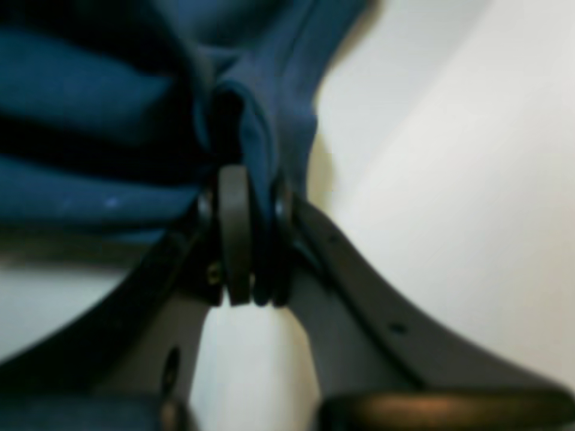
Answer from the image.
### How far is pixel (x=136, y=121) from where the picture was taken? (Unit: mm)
127 millimeters

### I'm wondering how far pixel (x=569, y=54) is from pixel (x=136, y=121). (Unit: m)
0.246 meters

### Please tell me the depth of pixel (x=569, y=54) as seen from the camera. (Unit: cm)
20.7 centimeters

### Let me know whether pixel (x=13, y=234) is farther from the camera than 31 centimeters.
no

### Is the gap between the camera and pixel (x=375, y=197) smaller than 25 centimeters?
yes

